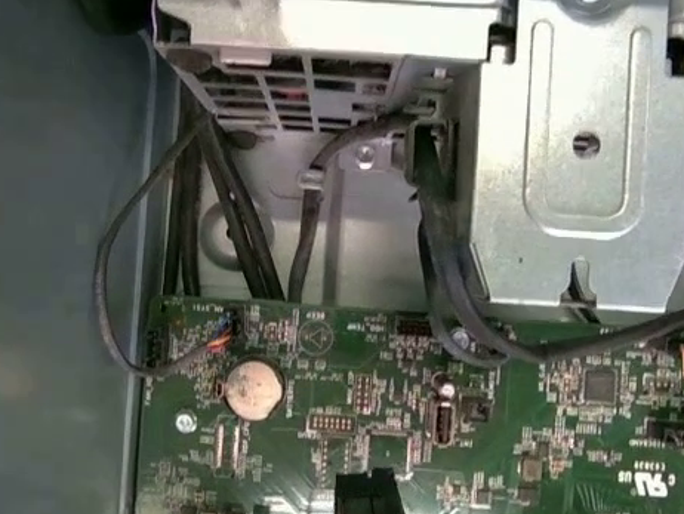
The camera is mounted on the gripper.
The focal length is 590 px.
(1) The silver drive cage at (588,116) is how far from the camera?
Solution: Roughly 12.8 cm from the viewpoint.
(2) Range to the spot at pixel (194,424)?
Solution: Roughly 20.6 cm.
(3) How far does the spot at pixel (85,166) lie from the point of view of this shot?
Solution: Roughly 15.6 cm from the viewpoint.
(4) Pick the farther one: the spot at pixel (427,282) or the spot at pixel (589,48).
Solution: It would be the spot at pixel (427,282).
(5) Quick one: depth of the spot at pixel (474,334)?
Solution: I'd say 15.7 cm.
